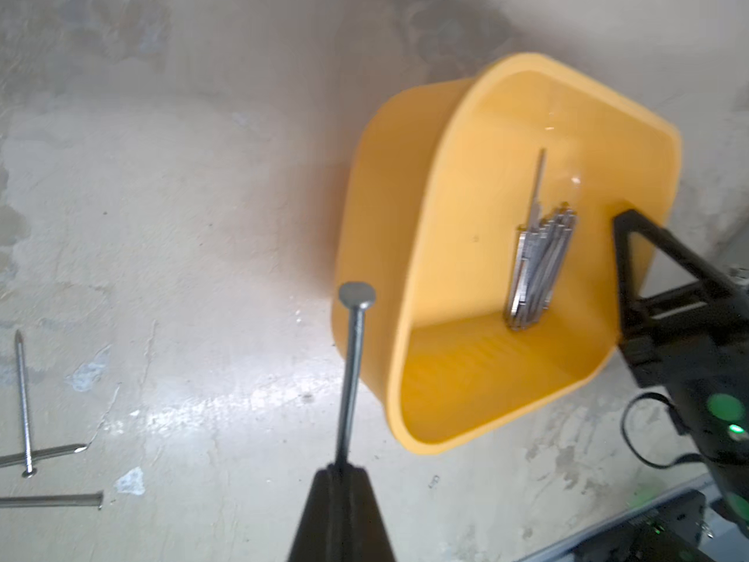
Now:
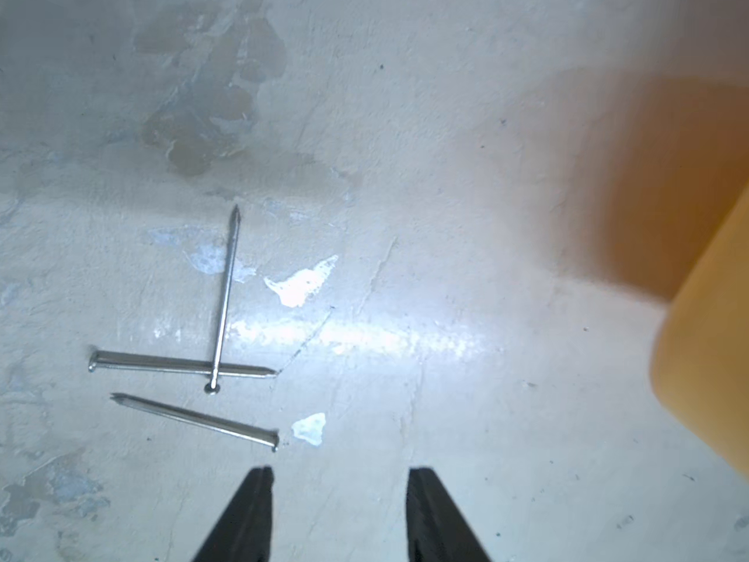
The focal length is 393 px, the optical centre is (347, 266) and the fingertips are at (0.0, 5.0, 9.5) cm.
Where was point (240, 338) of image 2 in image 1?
[47, 427]
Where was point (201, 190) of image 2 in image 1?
out of view
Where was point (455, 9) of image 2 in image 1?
[147, 167]
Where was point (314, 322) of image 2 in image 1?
[107, 398]
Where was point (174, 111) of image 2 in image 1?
out of view
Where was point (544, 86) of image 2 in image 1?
[232, 196]
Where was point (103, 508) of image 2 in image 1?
out of view
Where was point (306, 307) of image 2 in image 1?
[97, 389]
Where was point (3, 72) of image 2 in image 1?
out of view
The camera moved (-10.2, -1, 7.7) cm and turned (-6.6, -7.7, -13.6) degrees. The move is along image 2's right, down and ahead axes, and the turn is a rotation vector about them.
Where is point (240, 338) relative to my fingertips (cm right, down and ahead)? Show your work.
Match in image 1: (47, 427)
Lens distortion: small
With the camera's turn undone = (47, 427) rotated by (6.6, 7.7, 13.6) degrees = (109, 306)
Disparity in x = 109 − 240 = -131 px
Pixels from centre = 109 − 347 = -238 px
Depth = (focal length × move right − pixels from centre × move ahead) / disparity = (393 × (-10.2) − (-238) × 7.7) / (-131) = (-4008.6 − (-1832.6)) / (-131) = -2176 / (-131) = 16.6 cm
Right of the camera = (x − centre x) × depth / focal length = (240 − 347) × 16.6 / 393 = -4.5 cm
Down from the camera = (y − centre y) × depth / focal length = (338 − 266) × 16.6 / 393 = 3.0 cm
From the fingertips = (right, down, depth) − fingertips = (-4.5, 3.0, 16.6) − (0.0, 5.0, 9.5) = (-4.5, -2.0, 7.1) cm
Is that point where the fingertips would close? no
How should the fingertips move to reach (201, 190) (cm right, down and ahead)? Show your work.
Match in image 1: out of view, so can't triangulate
Estimated depth ≈ 14.7 cm
Right of the camera = (x − centre x) × depth / focal length = (201 − 347) × 14.7 / 393 = -5.5 cm
Down from the camera = (y − centre y) × depth / focal length = (190 − 266) × 14.7 / 393 = -2.8 cm
From the fingertips = (right, down, depth) − fingertips = (-5.5, -2.8, 14.7) − (0.0, 5.0, 9.5) = (-5.5, -7.8, 5.2) cm
Is that point where the fingertips would close? no
